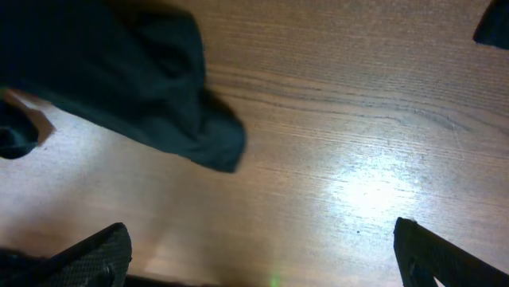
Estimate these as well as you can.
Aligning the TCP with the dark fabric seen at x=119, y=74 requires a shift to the left.
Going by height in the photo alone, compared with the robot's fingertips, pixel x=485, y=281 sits lower.
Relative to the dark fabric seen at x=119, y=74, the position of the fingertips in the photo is lower.
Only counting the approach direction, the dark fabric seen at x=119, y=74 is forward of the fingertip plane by 7 in.
